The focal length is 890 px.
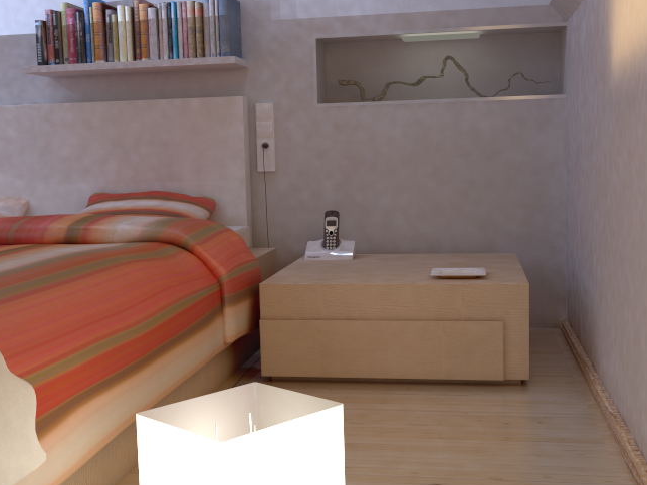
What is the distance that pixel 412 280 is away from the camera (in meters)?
2.90

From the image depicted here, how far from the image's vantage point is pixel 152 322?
2112 mm

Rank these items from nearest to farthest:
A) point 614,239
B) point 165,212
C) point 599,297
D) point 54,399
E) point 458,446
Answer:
1. point 54,399
2. point 458,446
3. point 614,239
4. point 599,297
5. point 165,212

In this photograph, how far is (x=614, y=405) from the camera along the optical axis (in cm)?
243

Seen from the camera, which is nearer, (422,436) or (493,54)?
(422,436)

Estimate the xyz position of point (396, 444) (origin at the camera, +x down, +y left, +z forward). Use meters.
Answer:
(0.52, -0.19, 2.28)

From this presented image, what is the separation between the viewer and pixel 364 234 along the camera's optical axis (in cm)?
378

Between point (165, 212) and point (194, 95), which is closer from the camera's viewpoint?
point (165, 212)

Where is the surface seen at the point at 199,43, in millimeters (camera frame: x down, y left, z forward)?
(-807, 504, 3613)

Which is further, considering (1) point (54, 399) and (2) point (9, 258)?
(2) point (9, 258)

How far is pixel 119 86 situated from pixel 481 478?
2.56 m

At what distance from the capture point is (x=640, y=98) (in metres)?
2.02

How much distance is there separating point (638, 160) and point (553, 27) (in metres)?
1.81

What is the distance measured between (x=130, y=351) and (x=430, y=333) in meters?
1.15

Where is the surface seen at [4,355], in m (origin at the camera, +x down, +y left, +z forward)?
(0.20, 0.55, 1.53)

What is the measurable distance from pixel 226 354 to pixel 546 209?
4.92 feet

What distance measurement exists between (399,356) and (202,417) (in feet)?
4.51

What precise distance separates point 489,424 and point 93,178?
7.12ft

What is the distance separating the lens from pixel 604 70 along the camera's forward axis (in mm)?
2569

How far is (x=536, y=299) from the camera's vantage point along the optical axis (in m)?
3.70

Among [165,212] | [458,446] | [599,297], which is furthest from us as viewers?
[165,212]

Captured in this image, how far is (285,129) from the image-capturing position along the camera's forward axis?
3.79 meters

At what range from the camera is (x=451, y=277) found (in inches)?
115
